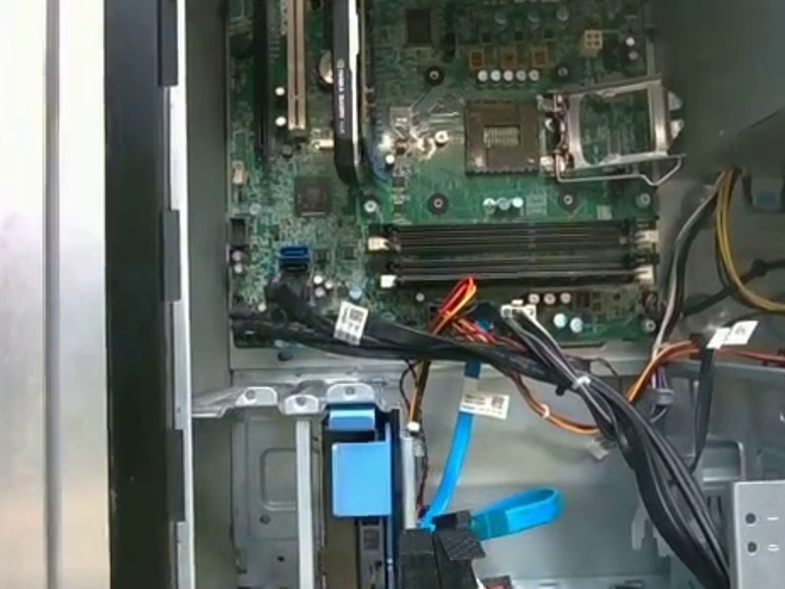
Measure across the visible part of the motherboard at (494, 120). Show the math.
True size ≈ 23.9 cm
Endpoints: (229, 120), (653, 120)
Size in pixels = 653 - 229 = 424 px
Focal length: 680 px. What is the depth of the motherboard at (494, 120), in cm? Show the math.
Distance = focal length × true size / size in pixels = 680 × 23.9 / 424 = 38.3 cm
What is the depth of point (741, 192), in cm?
39.5
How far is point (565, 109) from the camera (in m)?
0.384
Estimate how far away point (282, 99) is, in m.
0.383
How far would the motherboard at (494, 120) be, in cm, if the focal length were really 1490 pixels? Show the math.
Distance = focal length × true size / size in pixels = 1490 × 23.9 / 424 = 84.0 cm
